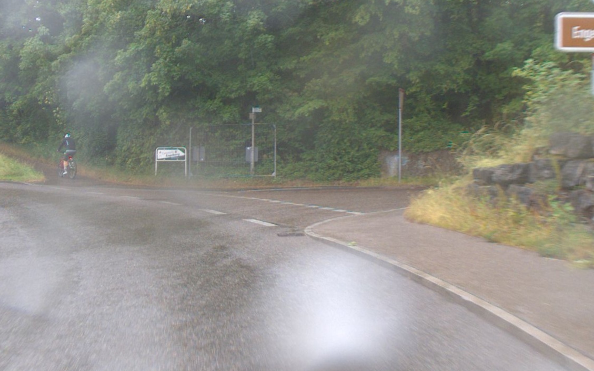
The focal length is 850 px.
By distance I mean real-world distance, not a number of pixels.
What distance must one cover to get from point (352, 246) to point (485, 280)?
3.51m

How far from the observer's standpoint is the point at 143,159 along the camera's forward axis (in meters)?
33.6

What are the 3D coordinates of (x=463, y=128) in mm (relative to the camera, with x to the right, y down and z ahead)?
(6073, -1992, 31254)

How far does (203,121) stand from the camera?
31.2 metres

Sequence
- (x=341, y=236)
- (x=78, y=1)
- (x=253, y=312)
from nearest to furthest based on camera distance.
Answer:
(x=253, y=312)
(x=341, y=236)
(x=78, y=1)

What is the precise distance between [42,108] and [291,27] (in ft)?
59.9

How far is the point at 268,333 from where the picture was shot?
7.10 metres

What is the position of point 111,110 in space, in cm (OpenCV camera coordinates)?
(-851, -326, 3862)

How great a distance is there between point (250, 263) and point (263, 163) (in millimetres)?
19732

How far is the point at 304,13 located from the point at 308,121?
5.02 metres

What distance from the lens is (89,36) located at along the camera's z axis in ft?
112

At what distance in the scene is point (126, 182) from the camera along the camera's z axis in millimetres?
32723

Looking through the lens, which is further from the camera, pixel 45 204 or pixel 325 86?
pixel 325 86

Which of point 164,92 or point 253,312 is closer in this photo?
point 253,312

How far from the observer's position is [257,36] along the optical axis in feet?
110

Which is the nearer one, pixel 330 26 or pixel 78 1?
pixel 330 26

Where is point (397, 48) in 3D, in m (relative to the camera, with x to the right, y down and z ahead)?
(3.30, -4.30, 27.94)

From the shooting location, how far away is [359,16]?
2757cm

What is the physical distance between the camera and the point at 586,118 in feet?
43.9

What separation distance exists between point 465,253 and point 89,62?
25.9 meters

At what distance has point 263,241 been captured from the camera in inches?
553

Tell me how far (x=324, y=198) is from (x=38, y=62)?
20.8 meters

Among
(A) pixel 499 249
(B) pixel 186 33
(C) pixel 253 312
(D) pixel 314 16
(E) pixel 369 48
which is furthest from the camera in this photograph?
(D) pixel 314 16
